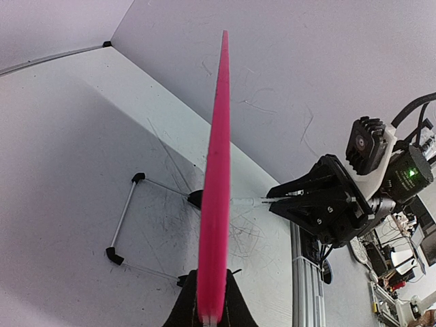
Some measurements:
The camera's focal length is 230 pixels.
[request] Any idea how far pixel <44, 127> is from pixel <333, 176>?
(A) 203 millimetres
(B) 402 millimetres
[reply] (B) 402 millimetres
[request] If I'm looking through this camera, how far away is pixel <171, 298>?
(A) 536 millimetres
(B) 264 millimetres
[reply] (B) 264 millimetres
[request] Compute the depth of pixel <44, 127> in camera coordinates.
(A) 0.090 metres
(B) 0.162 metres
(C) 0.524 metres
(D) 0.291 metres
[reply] (D) 0.291 metres
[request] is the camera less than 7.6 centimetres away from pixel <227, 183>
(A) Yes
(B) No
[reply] (A) Yes
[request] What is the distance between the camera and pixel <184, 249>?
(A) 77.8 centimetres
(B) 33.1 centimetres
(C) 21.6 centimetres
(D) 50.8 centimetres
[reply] (B) 33.1 centimetres
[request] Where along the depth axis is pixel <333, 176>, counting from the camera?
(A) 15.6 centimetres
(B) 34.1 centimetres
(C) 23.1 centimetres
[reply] (C) 23.1 centimetres
